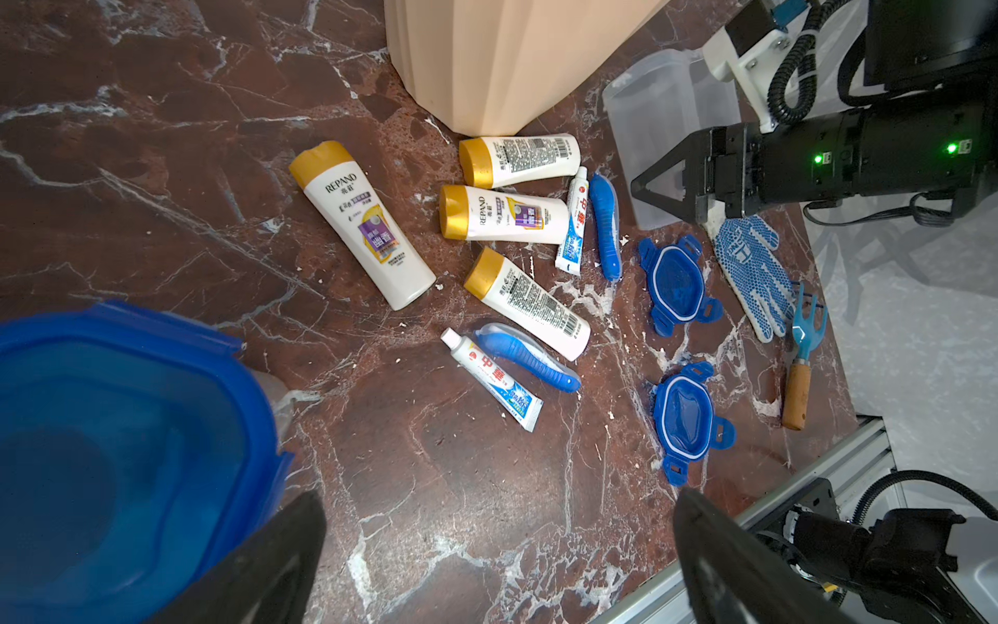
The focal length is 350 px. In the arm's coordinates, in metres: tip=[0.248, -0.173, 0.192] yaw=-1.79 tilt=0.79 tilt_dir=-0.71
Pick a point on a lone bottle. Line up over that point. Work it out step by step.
Lone bottle: pixel (361, 224)
Going straight down, the gripper lands at: (388, 435)
Error right in the picture ≈ -0.030 m
Error up in the picture ≈ 0.137 m
Picture right, in the arm's axes = (cos(yaw), sin(yaw)) = (cos(-1.79), sin(-1.79)) = (-0.217, -0.976)
Picture up, in the arm's axes = (-sin(yaw), cos(yaw)) = (0.976, -0.217)
Move = error right × picture right + error up × picture up = -0.030 × (-0.217, -0.976) + 0.137 × (0.976, -0.217) = (0.140, 0.000) m
Target = tip + move = (0.248, -0.173) + (0.140, 0.000) = (0.388, -0.173) m
Distance to move = √(0.140² + 0.000²) = 0.140 m
Lined up before moving (within 0.02 m)? 0.140 ≥ 0.02, so no
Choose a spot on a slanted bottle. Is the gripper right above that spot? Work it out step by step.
Slanted bottle: pixel (531, 306)
Going straight down, the gripper lands at: (388, 435)
Error right in the picture ≈ 0.106 m
Error up in the picture ≈ 0.095 m
Picture right, in the arm's axes = (cos(yaw), sin(yaw)) = (cos(-1.79), sin(-1.79)) = (-0.217, -0.976)
Picture up, in the arm's axes = (-sin(yaw), cos(yaw)) = (0.976, -0.217)
Move = error right × picture right + error up × picture up = 0.106 × (-0.217, -0.976) + 0.095 × (0.976, -0.217) = (0.070, -0.124) m
Target = tip + move = (0.248, -0.173) + (0.070, -0.124) = (0.318, -0.297) m
Distance to move = √(0.070² + (-0.124)²) = 0.142 m
Lined up (within 0.02 m)? 0.142 ≥ 0.02, so no
